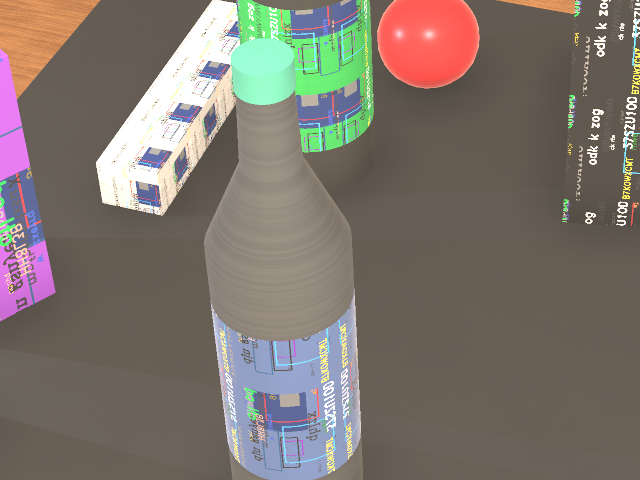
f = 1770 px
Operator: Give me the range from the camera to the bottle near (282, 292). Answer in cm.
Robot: 88.2
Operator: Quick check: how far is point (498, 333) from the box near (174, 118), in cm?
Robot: 28.4
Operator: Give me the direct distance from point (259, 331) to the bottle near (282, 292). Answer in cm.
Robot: 3.1
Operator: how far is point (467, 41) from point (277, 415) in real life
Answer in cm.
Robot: 42.4
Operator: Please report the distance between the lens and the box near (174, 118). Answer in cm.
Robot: 123.3
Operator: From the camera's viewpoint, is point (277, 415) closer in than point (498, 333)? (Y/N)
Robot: Y
